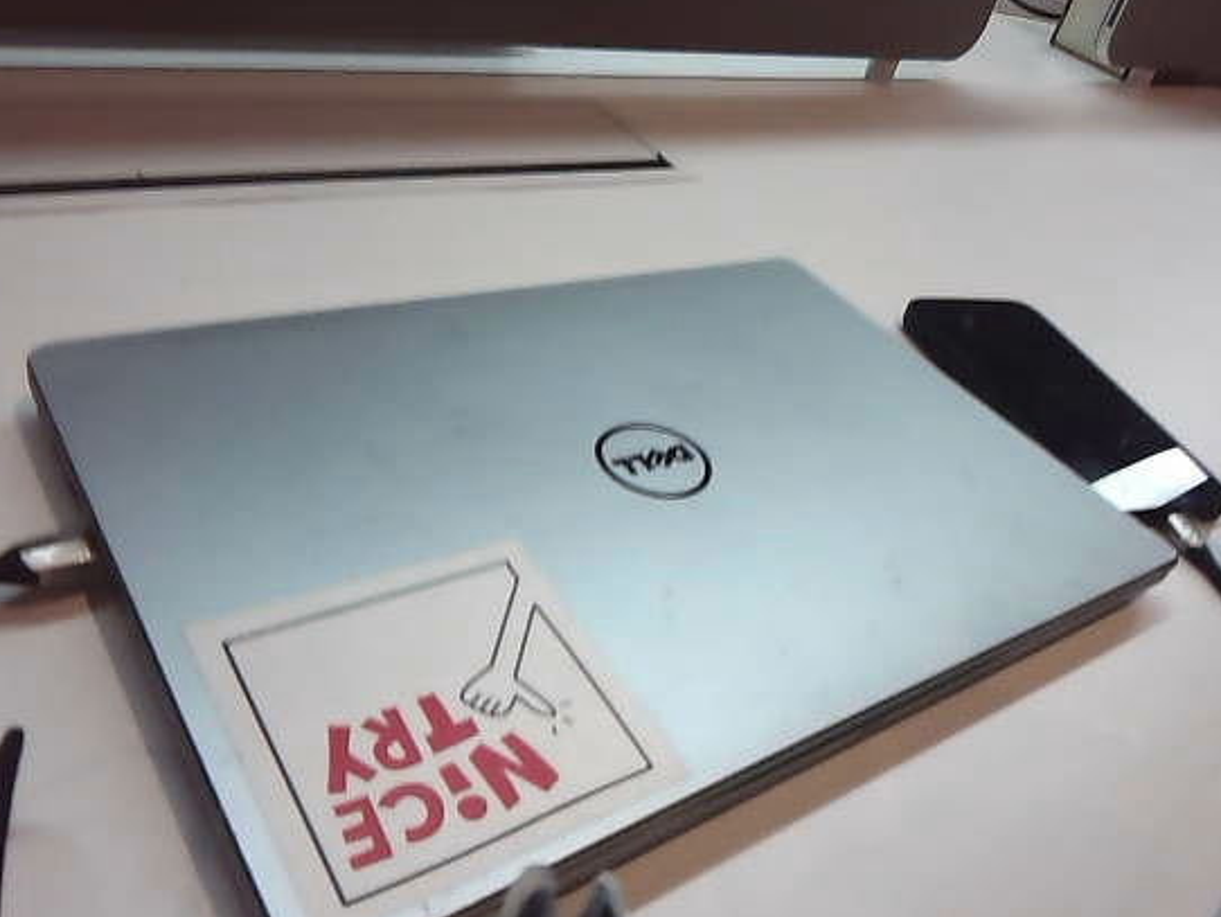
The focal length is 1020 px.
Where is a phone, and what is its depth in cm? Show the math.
Pixel: (996, 348)
Opposite edges: (934, 298), (1217, 517)
Span in the image = sqrt((1217 - 934)^2 + (517 - 298)^2) = 358 px
True span ≈ 17.1 cm
Depth = focal length * true span / span in the image = 1020 * 17.1 / 358 = 48.7 cm
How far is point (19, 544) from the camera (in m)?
0.264
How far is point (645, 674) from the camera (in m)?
0.269
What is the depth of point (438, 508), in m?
0.301
